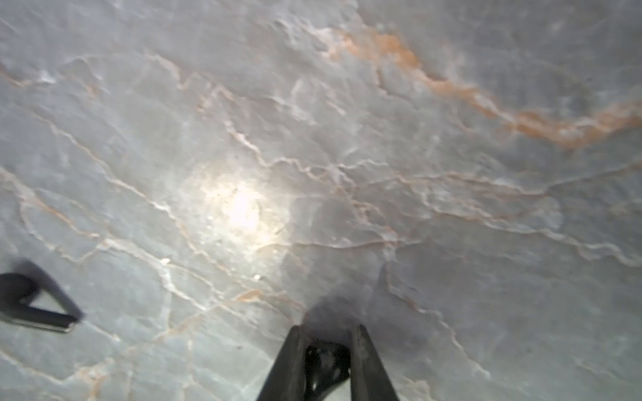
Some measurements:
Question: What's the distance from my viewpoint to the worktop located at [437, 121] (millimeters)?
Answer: I'd estimate 78 millimeters.

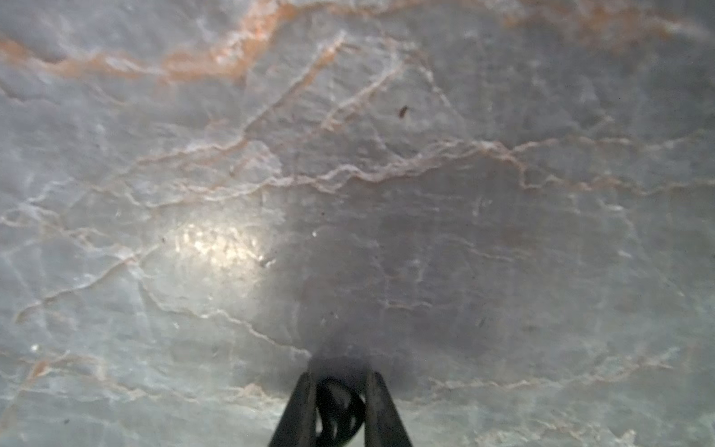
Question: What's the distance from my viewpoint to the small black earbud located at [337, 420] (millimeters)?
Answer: I'd estimate 96 millimeters.

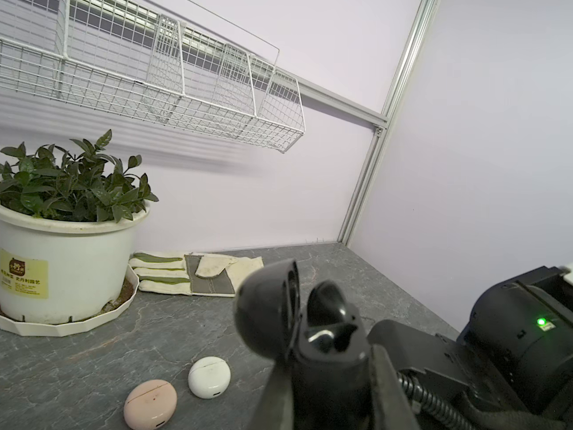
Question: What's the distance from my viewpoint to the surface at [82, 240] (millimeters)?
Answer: I'd estimate 386 millimeters.

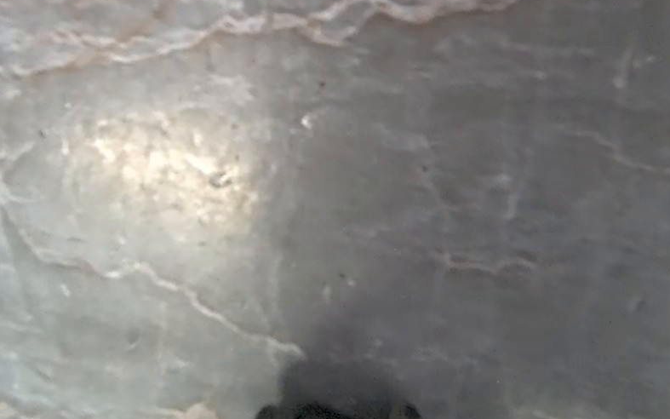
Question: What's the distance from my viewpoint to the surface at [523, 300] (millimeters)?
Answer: I'd estimate 89 millimeters.

